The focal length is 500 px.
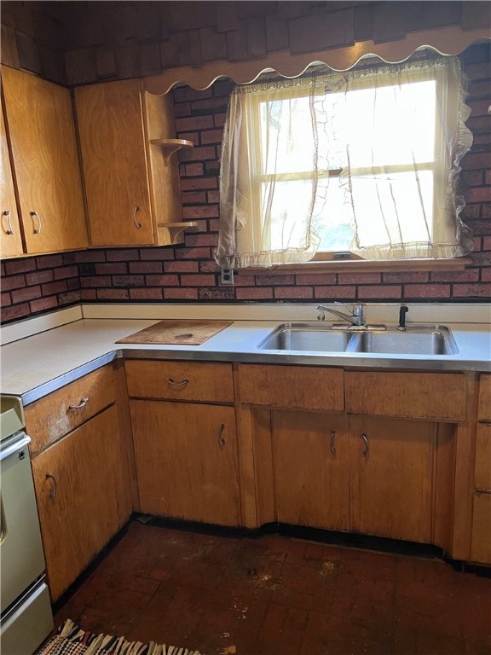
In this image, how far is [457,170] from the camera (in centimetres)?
214

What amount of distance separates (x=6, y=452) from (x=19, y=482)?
132mm

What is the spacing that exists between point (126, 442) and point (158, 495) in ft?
0.95

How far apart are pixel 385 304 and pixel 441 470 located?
2.64 feet

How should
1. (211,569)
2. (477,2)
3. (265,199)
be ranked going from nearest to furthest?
(477,2) → (211,569) → (265,199)

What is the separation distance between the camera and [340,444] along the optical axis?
2.04 metres

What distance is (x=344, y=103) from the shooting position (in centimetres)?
223

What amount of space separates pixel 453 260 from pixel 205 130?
1.35m

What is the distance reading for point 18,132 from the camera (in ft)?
6.67

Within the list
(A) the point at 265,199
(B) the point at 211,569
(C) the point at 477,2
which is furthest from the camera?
(A) the point at 265,199

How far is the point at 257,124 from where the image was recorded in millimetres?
2396

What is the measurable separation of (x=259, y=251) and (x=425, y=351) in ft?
3.05

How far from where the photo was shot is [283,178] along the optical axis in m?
2.39

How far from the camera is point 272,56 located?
1.96m

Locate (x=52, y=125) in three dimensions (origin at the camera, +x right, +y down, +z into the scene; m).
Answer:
(-0.87, -0.90, 2.22)

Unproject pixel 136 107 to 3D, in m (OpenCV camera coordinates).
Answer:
(-0.49, -1.00, 2.25)

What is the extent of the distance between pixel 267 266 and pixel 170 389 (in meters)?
0.80

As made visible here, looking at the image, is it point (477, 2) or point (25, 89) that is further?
point (25, 89)

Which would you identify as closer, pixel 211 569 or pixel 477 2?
pixel 477 2

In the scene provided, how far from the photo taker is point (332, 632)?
1699 millimetres

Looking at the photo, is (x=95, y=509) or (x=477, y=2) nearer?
(x=477, y=2)

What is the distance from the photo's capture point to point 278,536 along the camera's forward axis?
2.22m

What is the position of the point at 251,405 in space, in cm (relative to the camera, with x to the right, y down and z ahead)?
(3, 33, 207)
